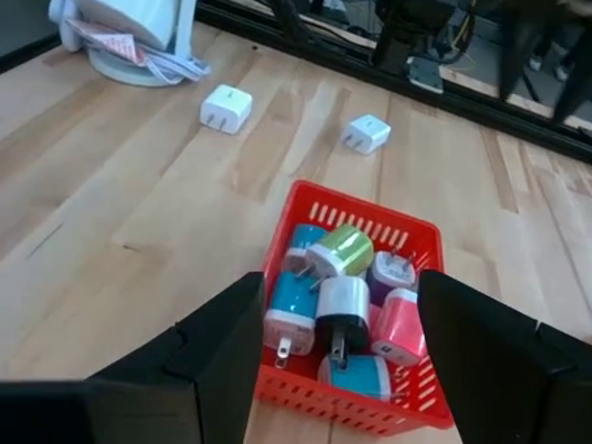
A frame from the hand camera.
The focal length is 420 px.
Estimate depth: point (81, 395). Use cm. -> The depth is 3.6cm.
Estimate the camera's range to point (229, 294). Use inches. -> Looks like 3.6in.
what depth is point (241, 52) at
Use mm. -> Estimated at 577mm.
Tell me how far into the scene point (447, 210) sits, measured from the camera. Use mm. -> Around 434mm.
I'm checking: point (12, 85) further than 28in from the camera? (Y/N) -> N
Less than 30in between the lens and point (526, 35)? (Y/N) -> Y
